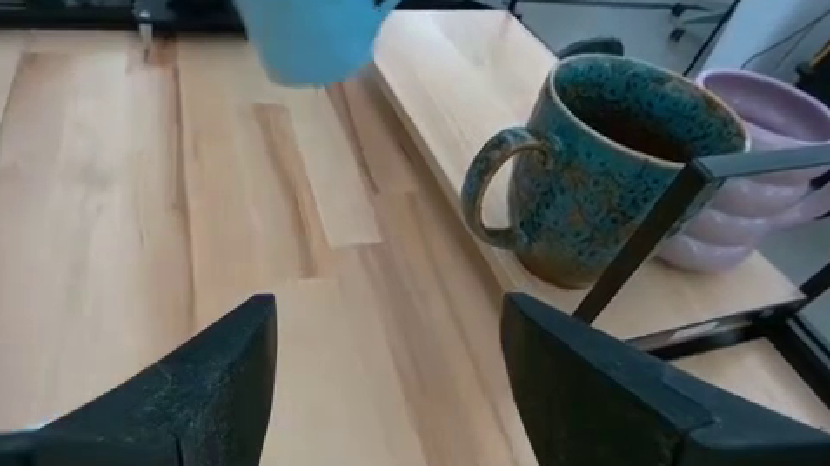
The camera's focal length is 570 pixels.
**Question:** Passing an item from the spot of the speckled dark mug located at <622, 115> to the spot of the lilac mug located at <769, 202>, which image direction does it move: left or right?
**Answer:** right

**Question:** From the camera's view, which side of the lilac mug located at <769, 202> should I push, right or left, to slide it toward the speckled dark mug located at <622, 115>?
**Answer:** right

